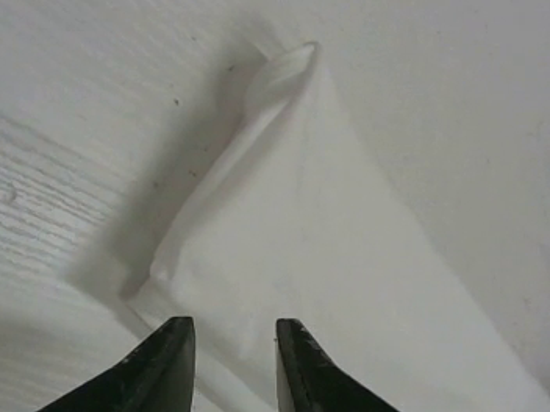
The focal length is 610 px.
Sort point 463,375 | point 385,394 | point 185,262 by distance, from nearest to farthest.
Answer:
point 185,262 < point 385,394 < point 463,375

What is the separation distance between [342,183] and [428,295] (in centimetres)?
9.4

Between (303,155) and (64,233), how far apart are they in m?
0.10

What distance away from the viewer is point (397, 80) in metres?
0.30

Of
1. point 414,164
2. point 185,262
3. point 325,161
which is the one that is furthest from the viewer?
point 414,164

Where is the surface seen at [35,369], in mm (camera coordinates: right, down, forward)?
(-69, 47, 168)

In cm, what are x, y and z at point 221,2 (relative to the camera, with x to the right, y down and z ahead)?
(-1.9, -7.2, 22.4)

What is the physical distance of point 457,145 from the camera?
342mm

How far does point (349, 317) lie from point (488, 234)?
0.467ft

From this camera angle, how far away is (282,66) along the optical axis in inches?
9.07

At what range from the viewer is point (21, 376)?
16.5 cm

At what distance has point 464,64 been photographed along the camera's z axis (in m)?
0.35

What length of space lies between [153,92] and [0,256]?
7.3 cm

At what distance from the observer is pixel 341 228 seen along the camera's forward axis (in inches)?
10.26

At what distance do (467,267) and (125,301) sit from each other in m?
0.22

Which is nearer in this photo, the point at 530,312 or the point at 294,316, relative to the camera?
the point at 294,316

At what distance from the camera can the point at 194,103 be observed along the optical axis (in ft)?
0.70

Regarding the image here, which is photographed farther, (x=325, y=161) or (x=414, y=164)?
(x=414, y=164)

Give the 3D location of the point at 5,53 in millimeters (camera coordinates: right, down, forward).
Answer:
(-74, -41, 167)

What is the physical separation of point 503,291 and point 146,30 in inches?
11.08

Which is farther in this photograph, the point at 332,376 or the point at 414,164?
the point at 414,164

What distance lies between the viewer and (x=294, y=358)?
110 mm

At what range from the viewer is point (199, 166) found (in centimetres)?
21.4
